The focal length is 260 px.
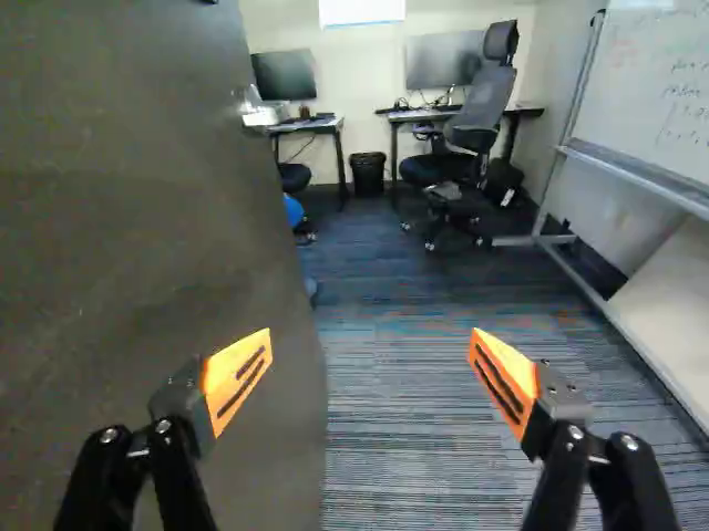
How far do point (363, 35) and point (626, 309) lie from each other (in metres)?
2.694

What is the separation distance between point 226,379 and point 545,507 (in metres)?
0.141

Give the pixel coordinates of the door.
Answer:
(144, 221)

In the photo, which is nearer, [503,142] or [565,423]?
[565,423]

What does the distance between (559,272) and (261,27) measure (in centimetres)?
301.0

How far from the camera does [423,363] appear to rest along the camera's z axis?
3.879ft

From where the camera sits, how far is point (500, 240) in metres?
1.829

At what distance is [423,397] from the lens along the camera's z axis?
3.481 ft

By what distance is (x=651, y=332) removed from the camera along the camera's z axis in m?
1.080

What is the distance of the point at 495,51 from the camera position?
4.928 feet

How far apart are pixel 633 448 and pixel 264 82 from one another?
121.47 inches

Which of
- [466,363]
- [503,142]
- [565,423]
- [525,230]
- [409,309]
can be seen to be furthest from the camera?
[503,142]

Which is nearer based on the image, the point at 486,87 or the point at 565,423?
the point at 565,423

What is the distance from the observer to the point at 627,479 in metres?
0.087

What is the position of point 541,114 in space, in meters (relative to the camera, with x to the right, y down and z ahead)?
(1.445, -1.311, 2.126)

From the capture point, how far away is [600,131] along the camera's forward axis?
1.185 metres

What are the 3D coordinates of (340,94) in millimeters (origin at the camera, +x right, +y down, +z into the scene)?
(-216, -1711, 2493)

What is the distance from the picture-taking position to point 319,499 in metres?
0.778

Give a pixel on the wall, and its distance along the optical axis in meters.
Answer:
(355,42), 2.248 meters
